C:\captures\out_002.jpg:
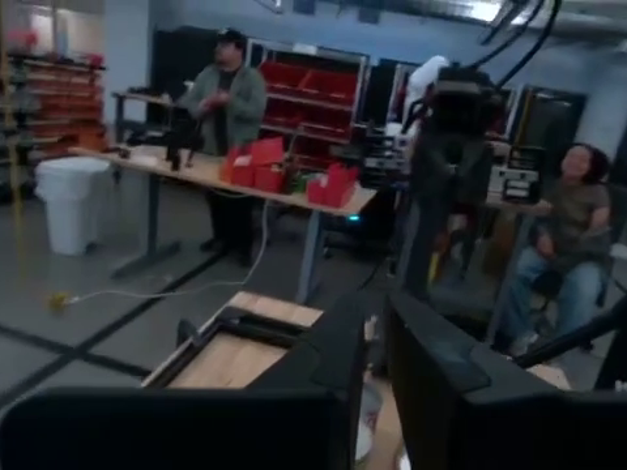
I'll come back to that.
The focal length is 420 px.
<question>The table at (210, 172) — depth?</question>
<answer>2.69 m</answer>
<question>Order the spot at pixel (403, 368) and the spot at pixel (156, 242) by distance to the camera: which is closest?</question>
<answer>the spot at pixel (403, 368)</answer>
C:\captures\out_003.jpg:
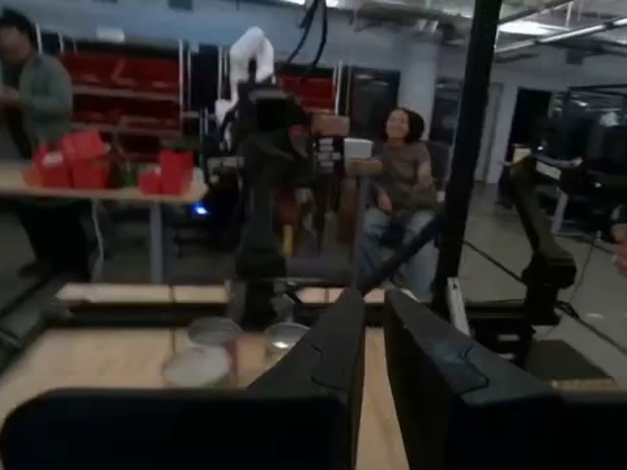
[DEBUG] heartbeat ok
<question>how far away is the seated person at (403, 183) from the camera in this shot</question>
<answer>2.69 m</answer>
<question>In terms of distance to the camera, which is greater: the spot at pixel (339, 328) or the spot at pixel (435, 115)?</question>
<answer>the spot at pixel (435, 115)</answer>
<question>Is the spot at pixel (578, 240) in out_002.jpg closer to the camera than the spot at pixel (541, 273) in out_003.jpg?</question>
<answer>no</answer>
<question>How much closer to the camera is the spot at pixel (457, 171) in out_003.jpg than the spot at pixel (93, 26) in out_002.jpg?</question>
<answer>4.39 m</answer>
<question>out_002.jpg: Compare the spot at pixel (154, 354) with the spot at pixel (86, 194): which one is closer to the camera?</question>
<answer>the spot at pixel (154, 354)</answer>
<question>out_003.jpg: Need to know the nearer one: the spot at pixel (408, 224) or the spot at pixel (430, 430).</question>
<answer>the spot at pixel (430, 430)</answer>
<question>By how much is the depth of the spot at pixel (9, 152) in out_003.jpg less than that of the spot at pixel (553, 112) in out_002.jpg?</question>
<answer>1.76 m</answer>
